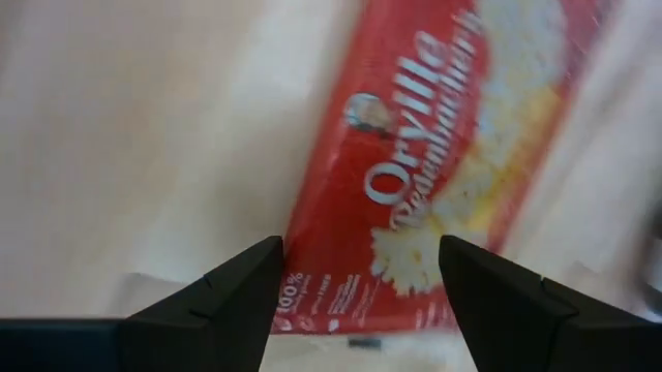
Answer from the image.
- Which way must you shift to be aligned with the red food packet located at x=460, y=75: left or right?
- That's right.
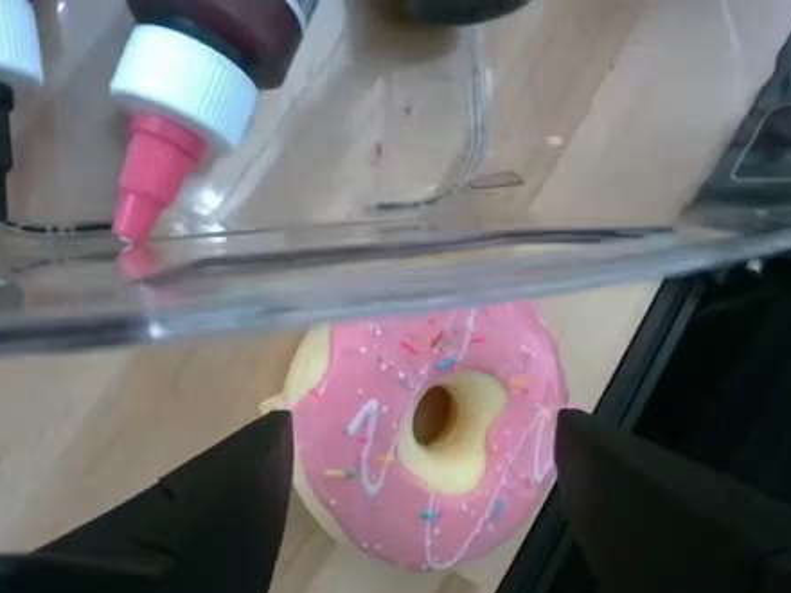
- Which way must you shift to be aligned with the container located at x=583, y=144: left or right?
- That's right.
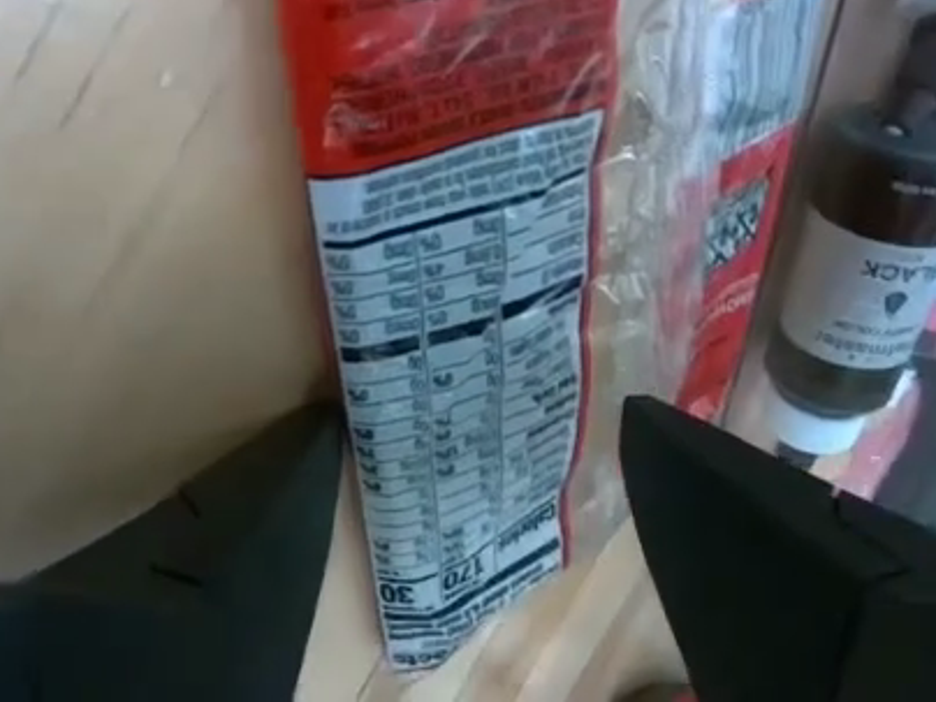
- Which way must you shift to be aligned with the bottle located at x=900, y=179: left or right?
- That's right.
